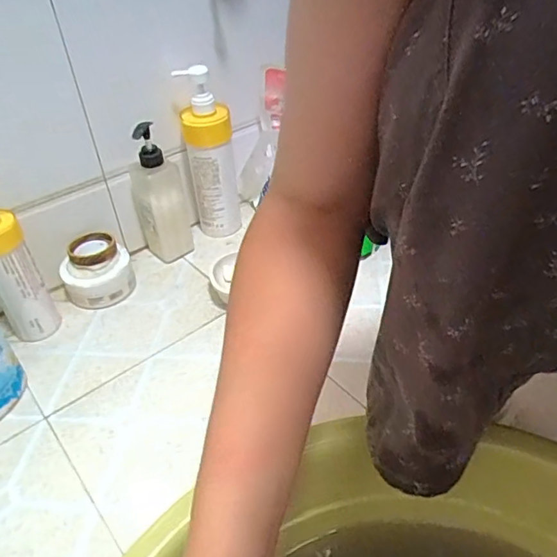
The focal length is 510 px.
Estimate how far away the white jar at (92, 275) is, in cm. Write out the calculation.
Edge pixels: (97, 231), (97, 309)
True size ≈ 12.1 cm
Size in pixels = 309 − 231 = 78 px
Distance from the camera = focal length × true size ÷ size in pixels = 510 × 12.1 ÷ 78 = 79.1 cm
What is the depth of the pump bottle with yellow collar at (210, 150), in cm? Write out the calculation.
Edge pixels: (195, 64), (224, 237)
True size ≈ 29.1 cm
Size in pixels = √((224 − 195)² + (237 − 64)²) = 175 px
Distance from the camera = focal length × true size ÷ size in pixels = 510 × 29.1 ÷ 175 = 84.8 cm
